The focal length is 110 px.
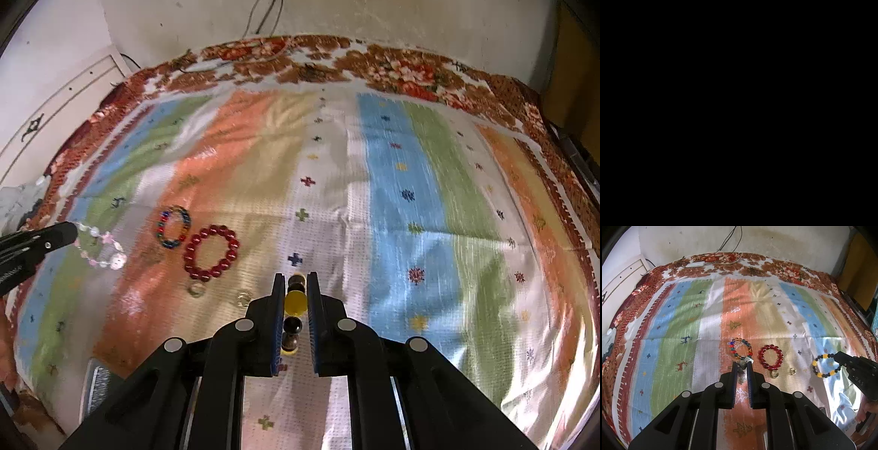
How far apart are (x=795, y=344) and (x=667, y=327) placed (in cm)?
41.9

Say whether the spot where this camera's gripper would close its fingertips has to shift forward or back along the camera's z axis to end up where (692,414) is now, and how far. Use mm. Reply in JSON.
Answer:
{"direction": "back", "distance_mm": 80}

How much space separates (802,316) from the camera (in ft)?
1.239

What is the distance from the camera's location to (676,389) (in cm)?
19.4

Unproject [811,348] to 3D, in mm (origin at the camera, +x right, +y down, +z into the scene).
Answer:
(236, 28, 301)

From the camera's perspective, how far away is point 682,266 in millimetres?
570

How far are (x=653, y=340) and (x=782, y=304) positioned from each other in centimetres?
51.5

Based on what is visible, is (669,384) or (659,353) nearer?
(669,384)

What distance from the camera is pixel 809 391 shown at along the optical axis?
0.219 metres

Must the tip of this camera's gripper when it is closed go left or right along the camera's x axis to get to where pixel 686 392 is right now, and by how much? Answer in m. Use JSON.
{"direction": "left", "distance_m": 0.038}

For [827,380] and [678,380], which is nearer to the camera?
[678,380]

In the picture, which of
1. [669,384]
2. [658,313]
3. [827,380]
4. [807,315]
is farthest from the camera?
[807,315]

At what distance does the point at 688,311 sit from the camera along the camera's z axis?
0.342 metres

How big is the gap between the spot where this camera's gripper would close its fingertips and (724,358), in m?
0.136

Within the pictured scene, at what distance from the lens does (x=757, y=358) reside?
0.267 metres

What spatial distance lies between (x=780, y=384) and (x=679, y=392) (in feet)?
0.788

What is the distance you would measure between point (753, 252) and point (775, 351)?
2.857 ft

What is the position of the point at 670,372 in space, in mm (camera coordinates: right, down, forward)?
(-182, 83, 215)

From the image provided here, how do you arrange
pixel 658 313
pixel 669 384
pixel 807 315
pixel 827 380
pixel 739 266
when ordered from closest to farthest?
pixel 669 384, pixel 827 380, pixel 658 313, pixel 807 315, pixel 739 266

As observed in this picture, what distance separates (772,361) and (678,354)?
25.2cm

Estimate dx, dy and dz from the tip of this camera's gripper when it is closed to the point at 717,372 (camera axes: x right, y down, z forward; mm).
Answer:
(-56, 42, 105)

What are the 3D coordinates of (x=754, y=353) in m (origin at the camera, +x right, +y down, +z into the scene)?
(0.032, 0.036, 0.274)

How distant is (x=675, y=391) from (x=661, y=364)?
0.295ft

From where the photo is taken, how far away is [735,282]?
0.480 m

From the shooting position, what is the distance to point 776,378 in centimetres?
24.0

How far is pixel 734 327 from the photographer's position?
31.9 centimetres

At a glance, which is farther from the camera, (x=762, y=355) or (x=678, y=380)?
(x=762, y=355)
